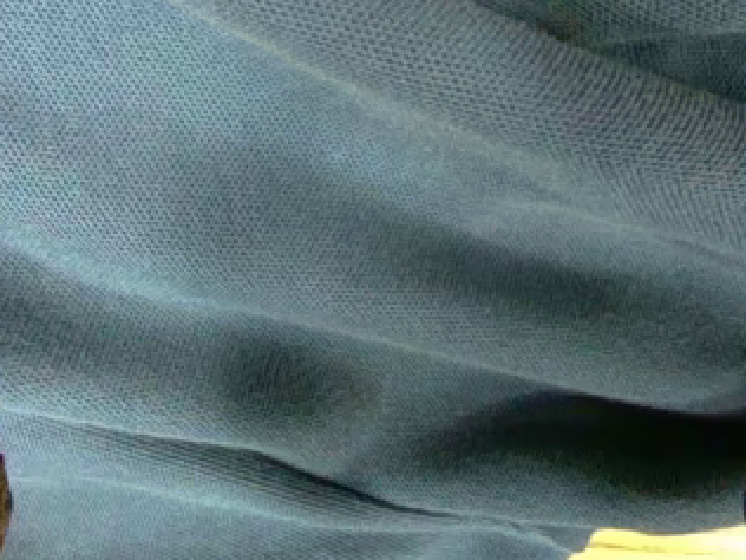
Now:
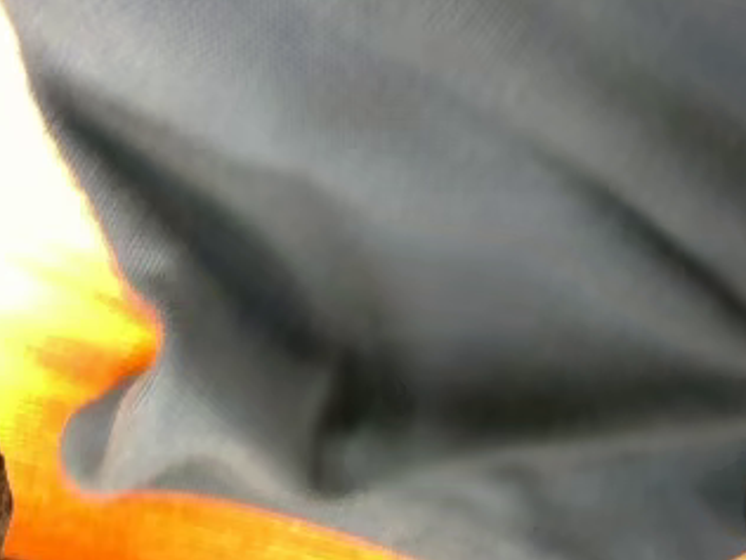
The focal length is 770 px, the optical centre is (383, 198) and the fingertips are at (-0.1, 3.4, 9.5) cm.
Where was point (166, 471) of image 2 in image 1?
out of view
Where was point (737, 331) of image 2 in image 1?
[322, 498]
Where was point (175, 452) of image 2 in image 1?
out of view
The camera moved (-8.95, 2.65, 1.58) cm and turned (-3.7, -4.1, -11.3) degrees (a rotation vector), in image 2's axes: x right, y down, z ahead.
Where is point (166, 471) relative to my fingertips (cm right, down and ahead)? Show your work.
Same point in image 1: out of view, so can't triangulate
Estimated depth: about 17.7 cm
Right of the camera = (x - centre x) * depth / focal length = (166 - 383) * 17.7 / 770 = -5.0 cm
Down from the camera = (y - centre y) * depth / focal length = (471 - 198) * 17.7 / 770 = 6.3 cm
From the fingertips = (right, down, depth) - fingertips = (-5.0, 6.3, 17.7) - (-0.1, 3.4, 9.5) = (-4.9, 2.9, 8.2) cm
Is that point where the fingertips would close? no
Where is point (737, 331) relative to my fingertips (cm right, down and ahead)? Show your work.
Same point in image 1: (322, 498)
Lens distortion: small
With the camera's turn undone = (322, 498) rotated by (3.7, 4.1, 11.3) degrees = (326, 429)
Parallax in x = 326 - 737 = -411 px
Pixels from centre = 326 - 383 = -57 px
Depth = (focal length * move right - pixels from centre * move ahead) / parallax = (770 * (-8.95) - (-57) * 1.58) / (-411) = (-6891.5 - (-90.06)) / (-411) = -6801.44 / (-411) = 16.5 cm
Right of the camera = (x - centre x) * depth / focal length = (737 - 383) * 16.5 / 770 = 7.6 cm
Down from the camera = (y - centre y) * depth / focal length = (331 - 198) * 16.5 / 770 = 2.9 cm
From the fingertips = (right, down, depth) - fingertips = (7.6, 2.9, 16.5) - (-0.1, 3.4, 9.5) = (7.7, -0.5, 7.0) cm
Is that point where the fingertips would close? no
